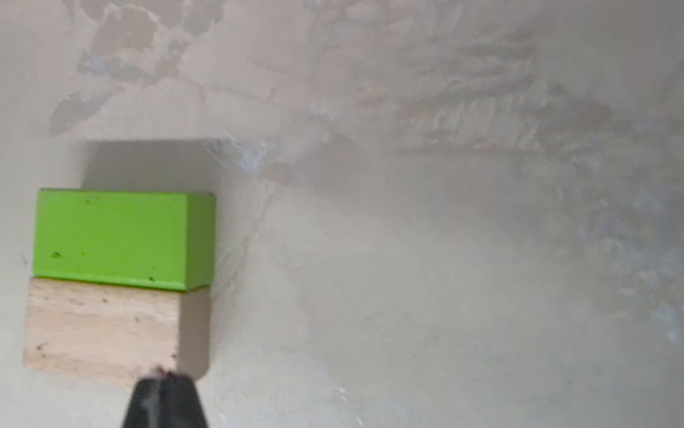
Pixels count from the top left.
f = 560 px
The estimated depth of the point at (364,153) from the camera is 207 millimeters.
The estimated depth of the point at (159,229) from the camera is 184 millimeters.
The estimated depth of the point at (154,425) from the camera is 83 millimeters.
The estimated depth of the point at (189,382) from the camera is 93 millimeters.
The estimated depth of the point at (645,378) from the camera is 200 millimeters.
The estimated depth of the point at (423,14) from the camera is 206 millimeters.
